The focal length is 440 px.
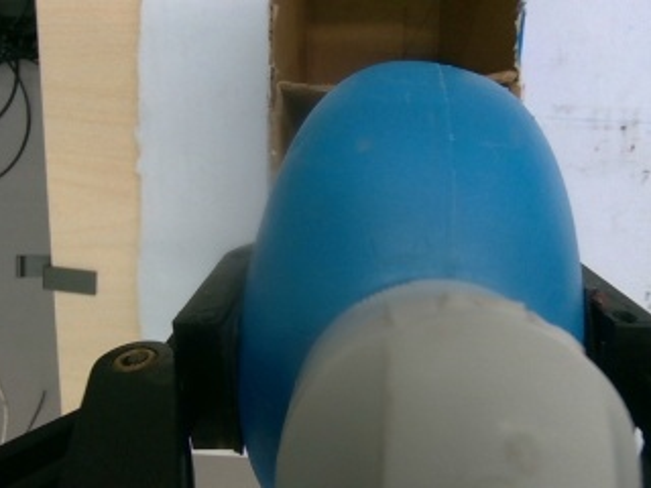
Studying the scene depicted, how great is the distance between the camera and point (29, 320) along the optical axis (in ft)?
3.595

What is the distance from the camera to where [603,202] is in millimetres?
337

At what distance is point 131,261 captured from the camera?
0.382 meters

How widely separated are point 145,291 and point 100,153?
0.118 metres

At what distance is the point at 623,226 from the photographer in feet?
1.111

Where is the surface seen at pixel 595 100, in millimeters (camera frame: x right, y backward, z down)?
(207, -325, -110)

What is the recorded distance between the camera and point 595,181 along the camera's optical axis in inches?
13.18

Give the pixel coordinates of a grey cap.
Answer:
[448,405]

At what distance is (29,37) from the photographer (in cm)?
95.7

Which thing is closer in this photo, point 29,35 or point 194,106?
point 194,106

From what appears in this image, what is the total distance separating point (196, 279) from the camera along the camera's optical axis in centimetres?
37.0

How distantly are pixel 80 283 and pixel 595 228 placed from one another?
1.413 feet

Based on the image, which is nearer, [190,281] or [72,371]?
[190,281]

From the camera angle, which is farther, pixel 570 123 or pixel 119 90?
pixel 119 90

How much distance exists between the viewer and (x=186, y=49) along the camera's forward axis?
340mm

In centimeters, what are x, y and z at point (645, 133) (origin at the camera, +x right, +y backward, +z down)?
(24.9, -32.6, -8.6)

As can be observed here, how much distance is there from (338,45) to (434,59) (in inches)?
2.79

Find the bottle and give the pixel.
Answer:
(418,234)

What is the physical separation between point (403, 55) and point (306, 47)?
71 mm
